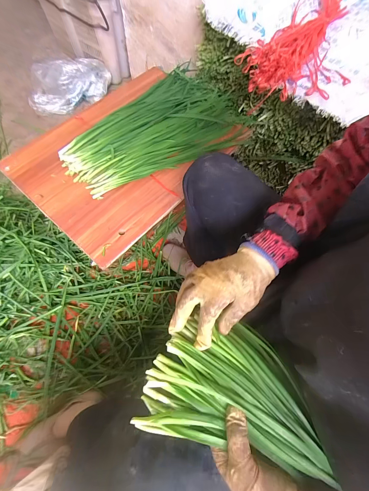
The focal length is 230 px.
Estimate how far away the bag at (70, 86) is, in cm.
103.1
